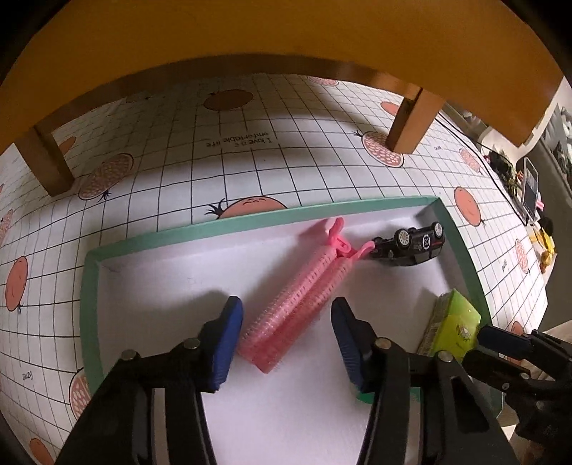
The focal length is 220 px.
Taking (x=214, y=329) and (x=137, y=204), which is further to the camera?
(x=137, y=204)

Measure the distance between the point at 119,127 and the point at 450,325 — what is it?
422 millimetres

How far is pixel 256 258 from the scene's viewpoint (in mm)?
148

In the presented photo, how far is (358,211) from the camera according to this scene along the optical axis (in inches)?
6.15

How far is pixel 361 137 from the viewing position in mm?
240

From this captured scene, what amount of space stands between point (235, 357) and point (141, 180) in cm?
17.4

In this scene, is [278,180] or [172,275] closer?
[172,275]

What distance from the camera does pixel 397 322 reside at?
0.464ft

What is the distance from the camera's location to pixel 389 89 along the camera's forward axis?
0.16 meters

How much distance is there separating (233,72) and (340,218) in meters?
0.14

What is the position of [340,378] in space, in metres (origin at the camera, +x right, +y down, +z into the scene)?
(0.036, 0.085, 0.120)

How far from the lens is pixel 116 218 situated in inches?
5.79

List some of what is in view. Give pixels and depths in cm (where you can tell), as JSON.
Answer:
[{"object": "black toy car", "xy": [411, 247], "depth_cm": 13.6}, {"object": "green packet", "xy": [454, 329], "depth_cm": 11.8}, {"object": "drawer", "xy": [89, 286]}, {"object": "pink hair clip", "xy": [304, 293], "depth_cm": 12.1}]

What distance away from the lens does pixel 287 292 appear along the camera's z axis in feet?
0.40

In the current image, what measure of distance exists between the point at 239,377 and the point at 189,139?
0.732ft

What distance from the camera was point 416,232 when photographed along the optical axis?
0.14m

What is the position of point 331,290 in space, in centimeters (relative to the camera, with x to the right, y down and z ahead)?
(2.8, 2.6, 12.6)

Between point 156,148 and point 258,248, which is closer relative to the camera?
point 258,248
